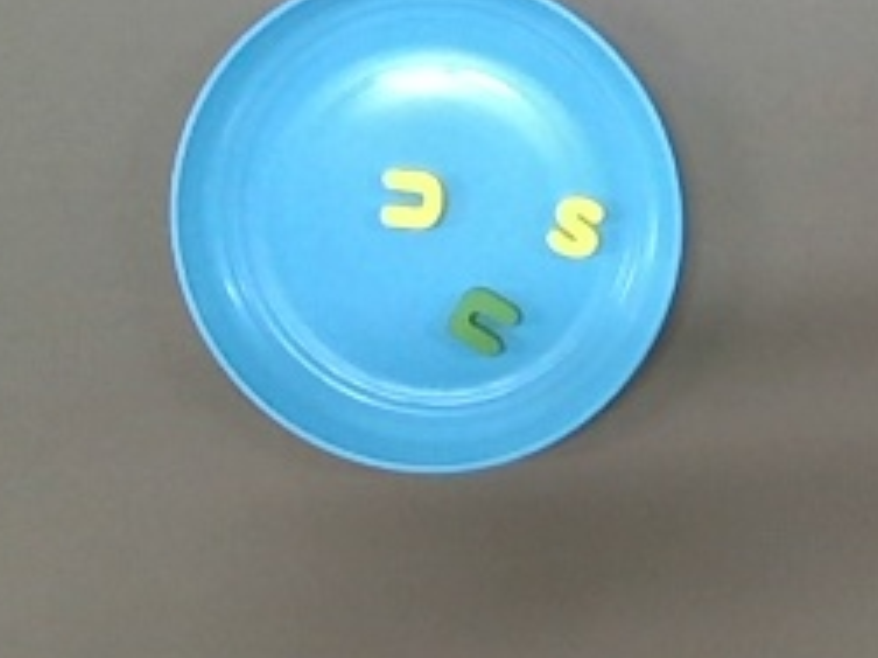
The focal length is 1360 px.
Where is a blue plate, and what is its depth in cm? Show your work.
Position in the image: (404, 337)
Endpoints: (173, 218), (680, 218)
Size in the image = 680 - 173 = 507 px
True size ≈ 19.6 cm
Distance from the camera = focal length · true size / size in the image = 1360 · 19.6 / 507 = 52.6 cm
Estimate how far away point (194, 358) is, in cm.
55.3
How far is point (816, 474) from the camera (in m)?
0.56
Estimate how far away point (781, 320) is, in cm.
54.7
